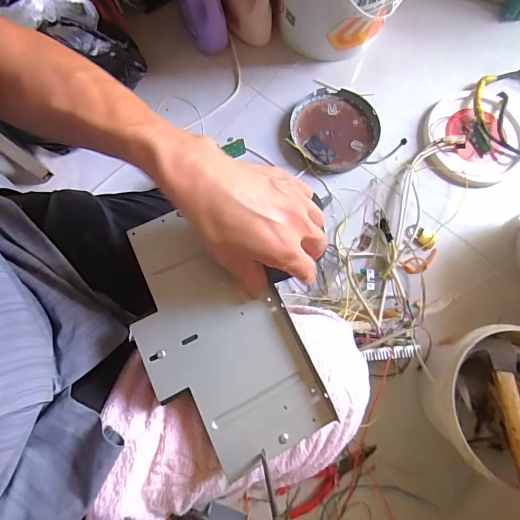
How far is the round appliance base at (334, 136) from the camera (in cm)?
88.5
